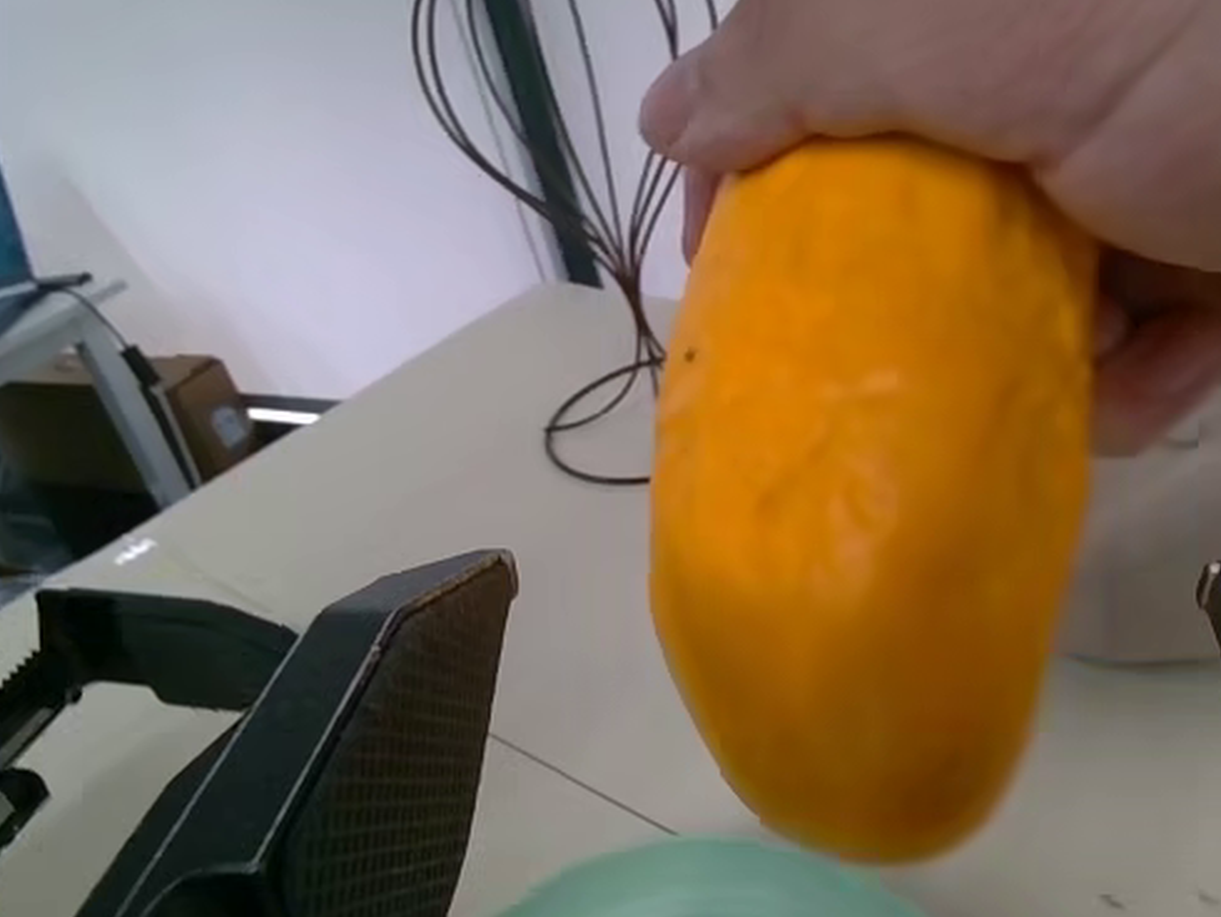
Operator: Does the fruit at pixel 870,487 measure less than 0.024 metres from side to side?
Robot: No.
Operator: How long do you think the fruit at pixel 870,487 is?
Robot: From one end to the other, the fruit at pixel 870,487 is roughly 0.077 metres.
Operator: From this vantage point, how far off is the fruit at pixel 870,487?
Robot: The range from the camera to the fruit at pixel 870,487 is 0.090 metres.
